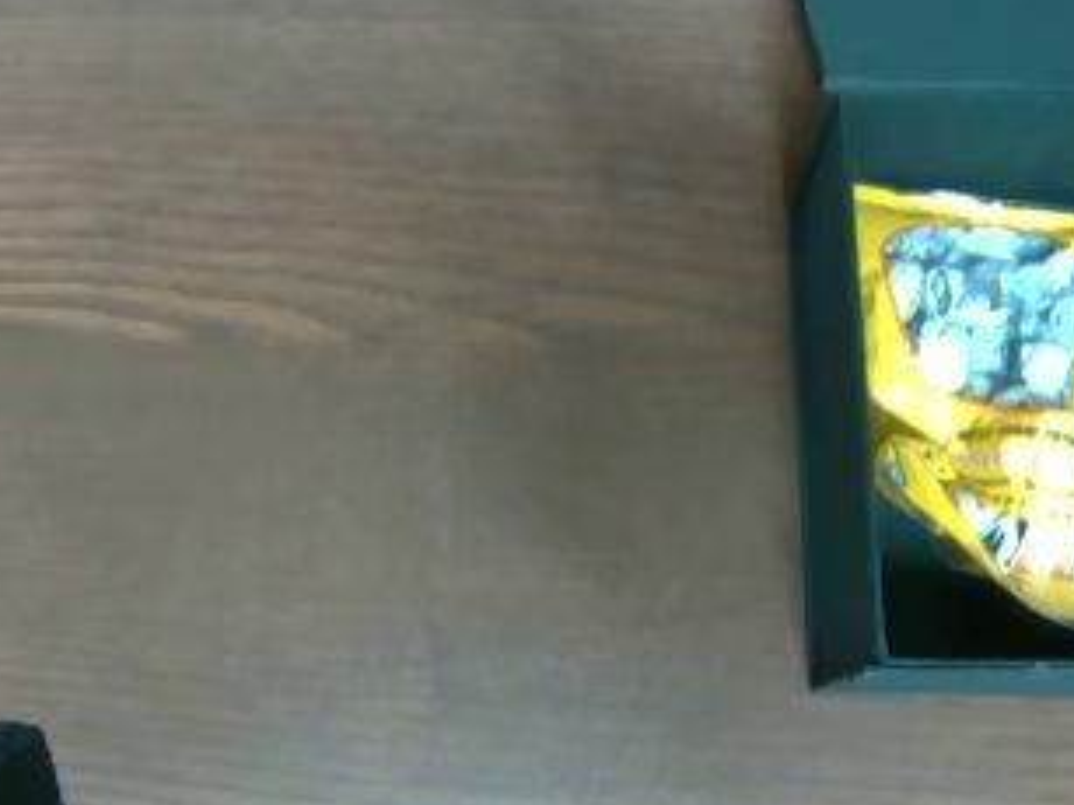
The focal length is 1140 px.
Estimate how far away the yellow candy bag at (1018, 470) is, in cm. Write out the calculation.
Actual size ≈ 14.5 cm
Endpoints: (969, 198), (1046, 618)
Apparent size = √((1046 − 969)² + (618 − 198)²) = 427 px
Distance from the camera = focal length × actual size ÷ apparent size = 1140 × 14.5 ÷ 427 = 38.7 cm
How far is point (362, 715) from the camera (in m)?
0.378
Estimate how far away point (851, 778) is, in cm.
36.9
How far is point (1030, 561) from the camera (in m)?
0.347
